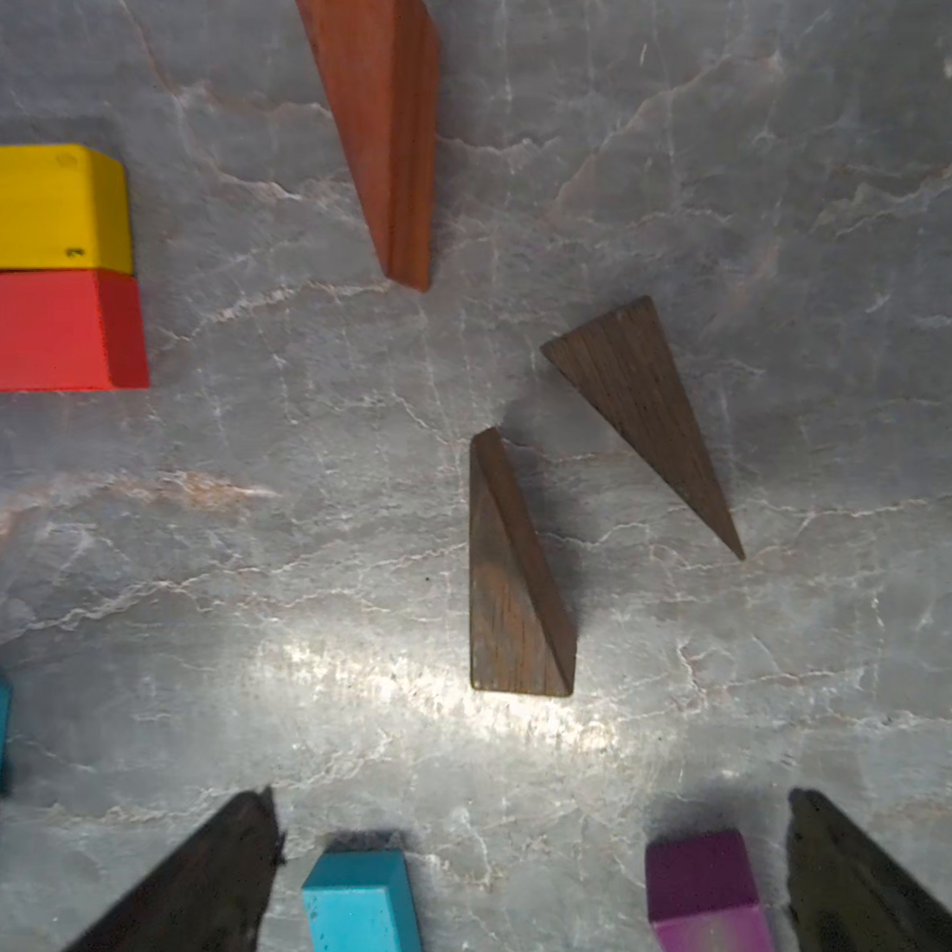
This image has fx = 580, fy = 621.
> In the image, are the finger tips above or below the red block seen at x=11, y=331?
Below.
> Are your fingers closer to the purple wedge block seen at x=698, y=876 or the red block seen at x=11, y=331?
The purple wedge block.
